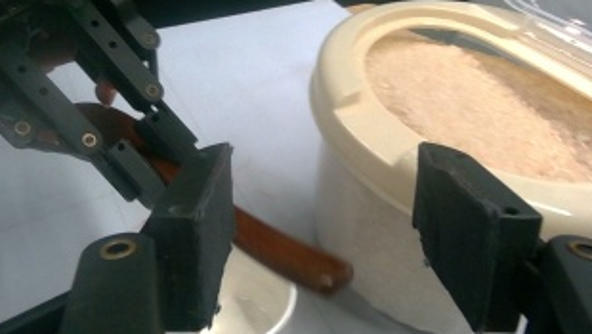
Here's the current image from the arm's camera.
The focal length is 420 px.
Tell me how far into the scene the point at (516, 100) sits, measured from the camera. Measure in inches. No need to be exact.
10
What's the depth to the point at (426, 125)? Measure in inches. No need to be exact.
8
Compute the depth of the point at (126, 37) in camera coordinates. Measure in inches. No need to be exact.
7
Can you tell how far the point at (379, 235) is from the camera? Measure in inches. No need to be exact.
9
